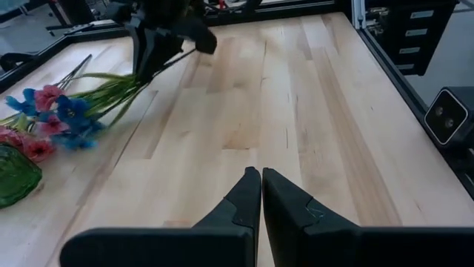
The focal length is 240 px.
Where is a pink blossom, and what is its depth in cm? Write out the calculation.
Pixel: (47, 96)
Endpoints: (36, 107), (54, 86)
Span in the image = sqrt((54 - 36)^2 + (107 - 86)^2) = 28 px
Real span ≈ 3.7 cm
Distance from the camera = focal length * real span / span in the image = 240 * 3.7 / 28 = 31.7 cm
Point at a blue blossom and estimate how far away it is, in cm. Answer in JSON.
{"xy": [25, 107], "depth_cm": 31.4}
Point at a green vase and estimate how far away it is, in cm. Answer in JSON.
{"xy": [20, 173], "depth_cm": 27.4}
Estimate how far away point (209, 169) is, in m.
0.27
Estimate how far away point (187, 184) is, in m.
0.26
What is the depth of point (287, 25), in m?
0.54
